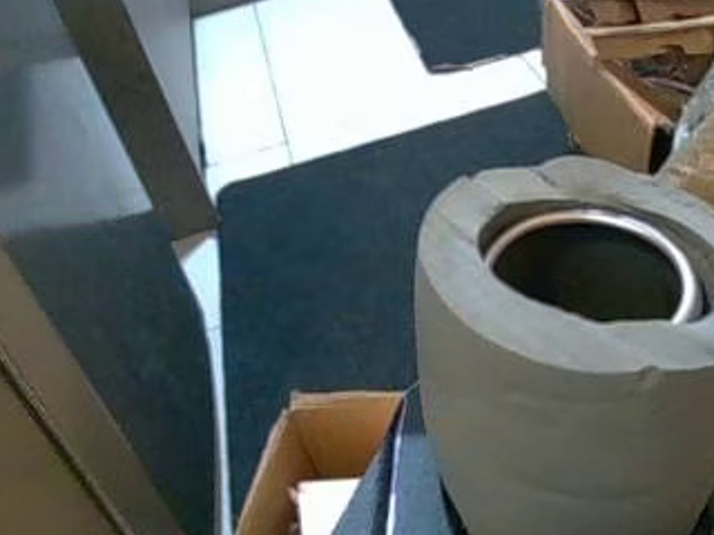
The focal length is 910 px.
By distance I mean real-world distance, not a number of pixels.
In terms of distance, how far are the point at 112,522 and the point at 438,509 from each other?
3.328 feet

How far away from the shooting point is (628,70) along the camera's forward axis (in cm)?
123.3

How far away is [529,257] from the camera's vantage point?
2.74 inches

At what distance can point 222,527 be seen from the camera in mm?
1186

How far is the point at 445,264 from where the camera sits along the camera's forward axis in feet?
0.227

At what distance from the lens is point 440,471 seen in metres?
0.070

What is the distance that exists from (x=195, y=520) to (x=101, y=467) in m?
0.179

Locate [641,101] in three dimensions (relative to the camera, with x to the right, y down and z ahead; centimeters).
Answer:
(38.7, -22.7, 119.1)

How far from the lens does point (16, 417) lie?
0.910 metres

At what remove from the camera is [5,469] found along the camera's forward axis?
94.5 centimetres

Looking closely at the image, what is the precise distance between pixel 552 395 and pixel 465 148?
1720 mm

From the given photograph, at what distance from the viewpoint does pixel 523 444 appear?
72mm

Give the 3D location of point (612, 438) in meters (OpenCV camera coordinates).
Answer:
(0.020, 0.014, 0.070)

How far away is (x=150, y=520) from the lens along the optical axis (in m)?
1.022

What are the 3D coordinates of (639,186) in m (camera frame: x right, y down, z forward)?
(0.023, -0.007, 0.072)
